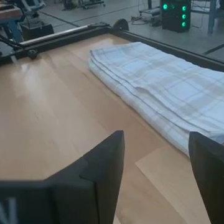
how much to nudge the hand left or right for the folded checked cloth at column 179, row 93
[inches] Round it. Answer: Right: 2 inches.
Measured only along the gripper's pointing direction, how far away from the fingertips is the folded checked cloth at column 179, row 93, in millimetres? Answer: 203 millimetres.
